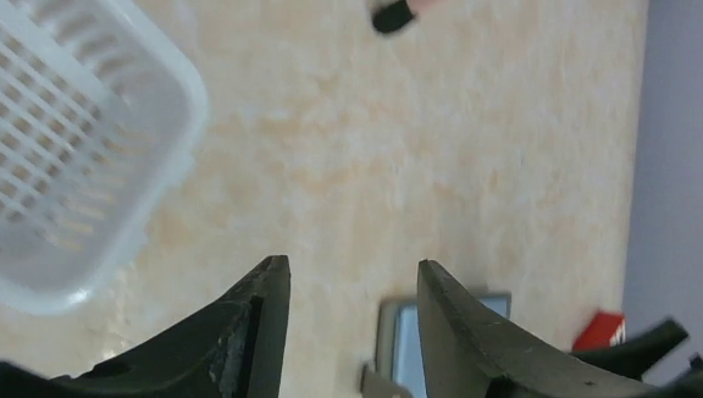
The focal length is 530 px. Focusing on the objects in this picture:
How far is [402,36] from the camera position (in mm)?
362

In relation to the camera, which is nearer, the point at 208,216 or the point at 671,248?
the point at 208,216

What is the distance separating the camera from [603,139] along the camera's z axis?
0.673 meters

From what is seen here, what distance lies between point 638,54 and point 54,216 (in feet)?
2.637

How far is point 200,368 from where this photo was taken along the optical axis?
2.88 inches

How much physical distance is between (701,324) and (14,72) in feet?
2.855

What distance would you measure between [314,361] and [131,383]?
0.870 feet

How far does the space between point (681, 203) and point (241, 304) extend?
33.59 inches

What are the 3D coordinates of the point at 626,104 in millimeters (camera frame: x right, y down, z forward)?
(386, -133, 739)

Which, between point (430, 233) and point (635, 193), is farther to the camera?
point (635, 193)

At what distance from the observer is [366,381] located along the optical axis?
0.348 m

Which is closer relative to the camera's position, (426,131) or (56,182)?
(56,182)

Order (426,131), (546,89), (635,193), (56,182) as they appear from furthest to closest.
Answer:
(635,193), (546,89), (426,131), (56,182)

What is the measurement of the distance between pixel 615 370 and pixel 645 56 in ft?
2.075

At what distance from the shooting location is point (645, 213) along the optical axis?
815 mm

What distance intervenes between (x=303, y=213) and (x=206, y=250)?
65 mm

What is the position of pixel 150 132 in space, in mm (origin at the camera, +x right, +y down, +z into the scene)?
(-82, -27, 215)

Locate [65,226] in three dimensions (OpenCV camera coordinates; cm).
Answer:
(-11.1, 1.1, 20.3)

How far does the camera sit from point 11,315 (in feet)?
0.649

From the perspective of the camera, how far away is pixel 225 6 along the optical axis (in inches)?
10.23

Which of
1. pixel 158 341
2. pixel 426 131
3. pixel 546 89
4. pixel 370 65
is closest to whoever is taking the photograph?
pixel 158 341

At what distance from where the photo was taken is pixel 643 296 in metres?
0.804

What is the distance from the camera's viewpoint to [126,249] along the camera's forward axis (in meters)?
0.188
